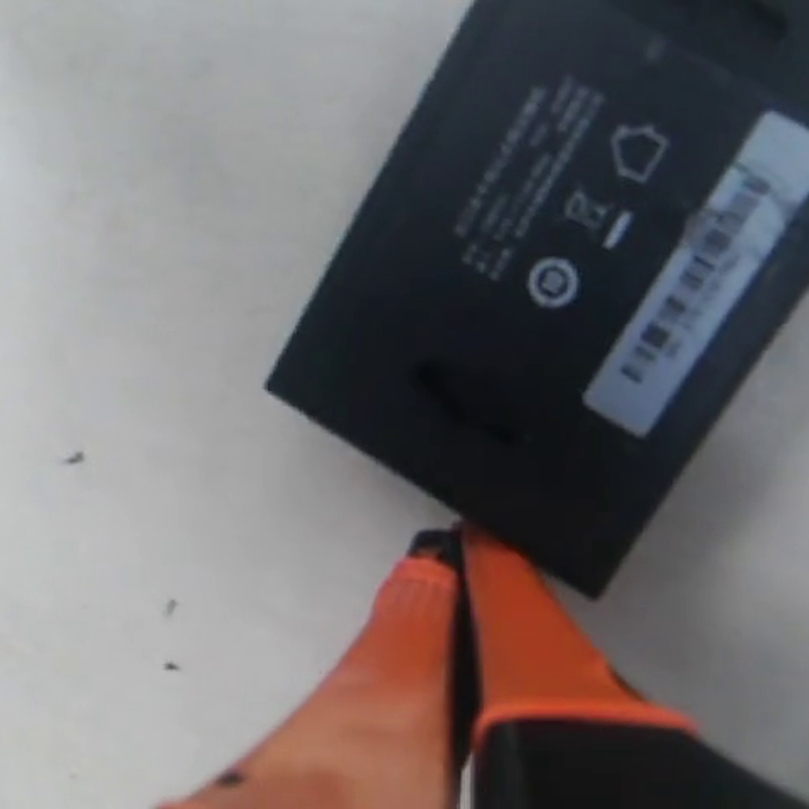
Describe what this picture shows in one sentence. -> An orange and black gripper touches the edge of a flat black object with printed symbols and a barcode sticker, over a pale surface with a few dark specks.
Whats the length of the white barcode label at <712, 304>
Answer in meters. Leave out the unit. -> 0.04
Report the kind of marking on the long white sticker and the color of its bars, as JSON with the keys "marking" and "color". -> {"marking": "barcode", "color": "black"}
What's the depth of the box at <590, 287> in this frame in meters? Leave out the unit. -> 0.10
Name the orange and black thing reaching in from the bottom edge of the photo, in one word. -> Gripper
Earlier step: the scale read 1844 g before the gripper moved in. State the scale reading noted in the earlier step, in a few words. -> 1844 g
